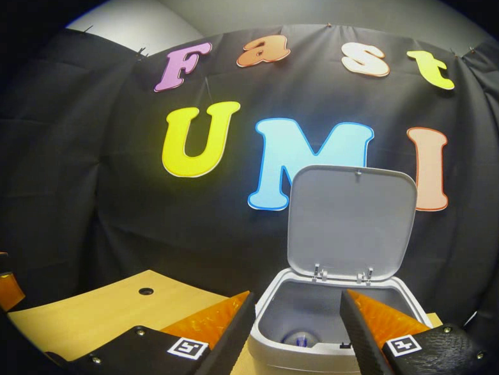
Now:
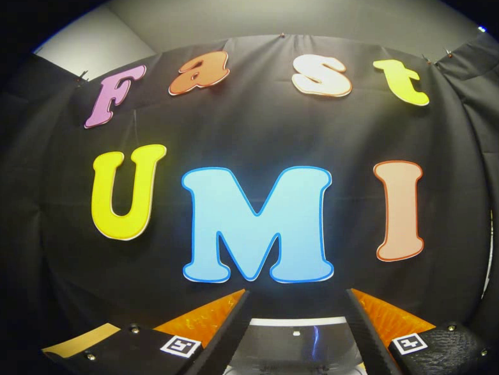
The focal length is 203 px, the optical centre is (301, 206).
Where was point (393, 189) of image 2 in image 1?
[422, 149]
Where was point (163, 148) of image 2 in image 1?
[237, 104]
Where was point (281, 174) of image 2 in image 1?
[335, 126]
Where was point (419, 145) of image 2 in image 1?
[445, 120]
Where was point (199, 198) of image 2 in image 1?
[269, 139]
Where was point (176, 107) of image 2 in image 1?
[246, 75]
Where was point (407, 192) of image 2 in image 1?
[434, 154]
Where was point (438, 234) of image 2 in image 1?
[461, 196]
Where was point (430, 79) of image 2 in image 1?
[457, 69]
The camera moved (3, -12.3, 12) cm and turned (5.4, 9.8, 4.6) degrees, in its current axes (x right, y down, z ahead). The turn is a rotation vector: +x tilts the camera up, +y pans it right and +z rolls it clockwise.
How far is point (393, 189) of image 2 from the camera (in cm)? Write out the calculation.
Same point in image 1: (422, 149)
Lens distortion: too large to triangulate
Estimated depth: about 47.7 cm
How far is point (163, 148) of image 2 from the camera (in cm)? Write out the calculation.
Same point in image 1: (237, 104)
Lens distortion: too large to triangulate
Estimated depth: about 42.1 cm
